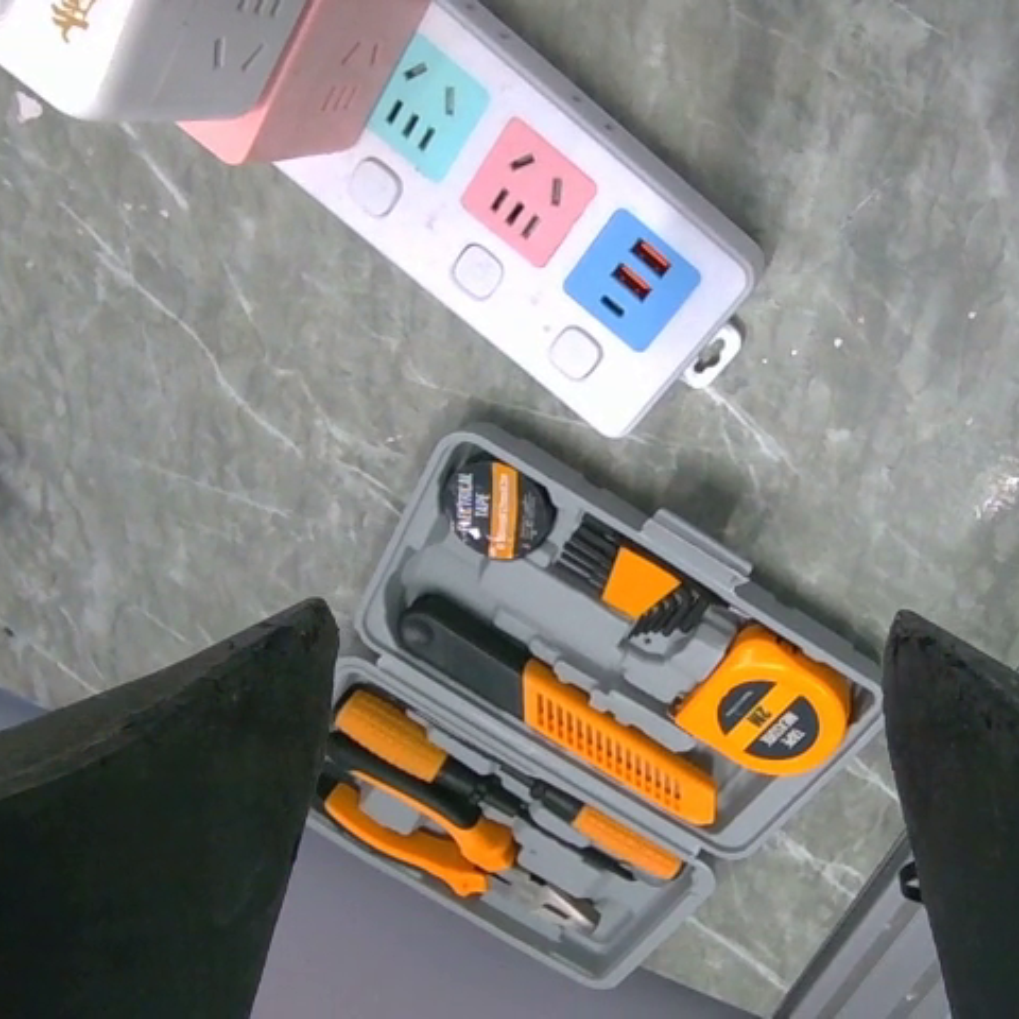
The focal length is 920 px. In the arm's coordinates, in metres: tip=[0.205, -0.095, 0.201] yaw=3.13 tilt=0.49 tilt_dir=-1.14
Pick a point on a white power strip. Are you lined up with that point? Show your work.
White power strip: pixel (495, 185)
Spot straight below the gripper: (757, 331)
Offset right in the picture: about -0.082 m
Offset up in the picture: about 0.048 m
Picture right, in the arm's axes = (cos(yaw), sin(yaw)) = (cos(3.13), sin(3.13)) = (-1.000, 0.012)
Picture up, in the arm's axes = (-sin(yaw), cos(yaw)) = (-0.012, -1.000)
Move = offset right * picture right + offset up * picture up = -0.082 * (-1.000, 0.012) + 0.048 * (-0.012, -1.000) = (0.081, -0.049) m
Goal = tip + move = (0.205, -0.095) + (0.081, -0.049) = (0.286, -0.144) m
Distance to move = sqrt(0.081^2 + (-0.049)^2) = 0.095 m
Lined up (within 0.02 m)? 0.095 >= 0.02, so no
